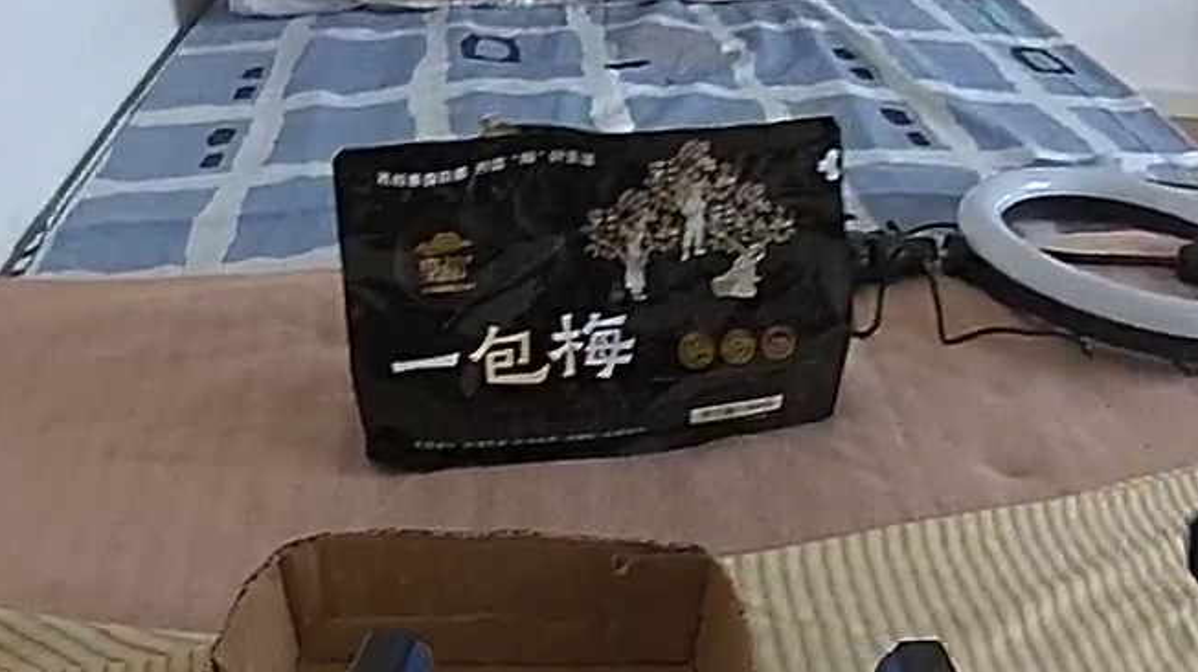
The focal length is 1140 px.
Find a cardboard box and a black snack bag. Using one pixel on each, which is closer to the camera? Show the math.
Cardboard box: pixel (522, 614), depth ~ 41.0 cm
Black snack bag: pixel (542, 291), depth ~ 50.9 cm
Comparison: 41.0 < 50.9
Answer: cardboard box
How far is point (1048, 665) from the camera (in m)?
0.430
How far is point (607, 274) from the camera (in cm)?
51.5
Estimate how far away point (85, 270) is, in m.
0.691
